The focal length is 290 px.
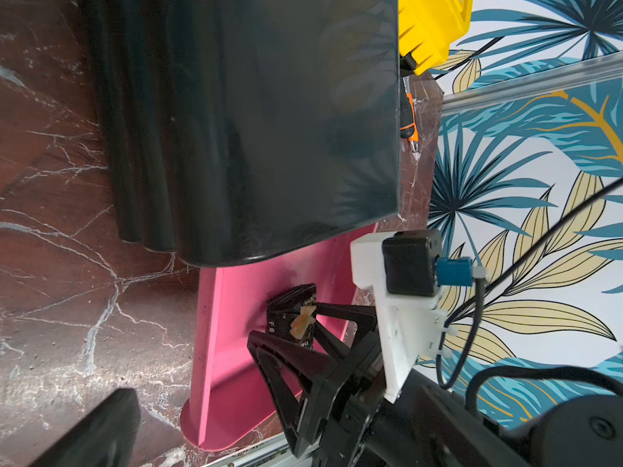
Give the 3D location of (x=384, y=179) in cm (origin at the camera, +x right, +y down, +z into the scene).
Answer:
(5.2, -3.8, 22.6)

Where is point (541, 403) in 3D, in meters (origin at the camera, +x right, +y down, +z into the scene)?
(0.463, 0.327, 0.660)

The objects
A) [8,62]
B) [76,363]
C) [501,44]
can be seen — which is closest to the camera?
[8,62]

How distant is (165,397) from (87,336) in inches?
4.18

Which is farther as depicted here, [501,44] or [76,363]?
[501,44]

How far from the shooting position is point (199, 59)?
12.1 centimetres

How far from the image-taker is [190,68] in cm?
12.1

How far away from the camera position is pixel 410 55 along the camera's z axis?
0.357m

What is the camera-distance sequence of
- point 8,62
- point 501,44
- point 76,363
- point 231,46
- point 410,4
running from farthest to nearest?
point 501,44 > point 410,4 > point 76,363 > point 8,62 > point 231,46

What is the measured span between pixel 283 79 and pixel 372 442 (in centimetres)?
20.4

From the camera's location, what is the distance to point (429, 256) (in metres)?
0.164

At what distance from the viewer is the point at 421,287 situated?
168 millimetres

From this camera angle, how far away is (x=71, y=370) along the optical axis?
22.4 centimetres

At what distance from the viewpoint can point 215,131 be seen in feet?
0.413

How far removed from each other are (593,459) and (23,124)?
1.158 ft

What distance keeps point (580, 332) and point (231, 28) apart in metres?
0.804

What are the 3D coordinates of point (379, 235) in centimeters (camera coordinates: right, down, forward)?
(4.1, 0.1, 18.9)

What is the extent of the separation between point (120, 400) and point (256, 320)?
0.164 metres

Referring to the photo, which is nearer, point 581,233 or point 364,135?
point 364,135

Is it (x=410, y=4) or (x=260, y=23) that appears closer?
(x=260, y=23)

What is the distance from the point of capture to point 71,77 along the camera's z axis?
21.3 cm

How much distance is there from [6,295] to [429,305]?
29.4 centimetres

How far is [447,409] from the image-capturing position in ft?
0.278
